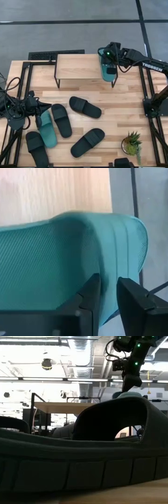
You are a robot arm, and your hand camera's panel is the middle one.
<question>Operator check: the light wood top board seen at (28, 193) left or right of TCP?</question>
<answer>left</answer>
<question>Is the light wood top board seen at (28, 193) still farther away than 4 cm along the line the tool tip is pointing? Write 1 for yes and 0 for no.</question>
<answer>1</answer>
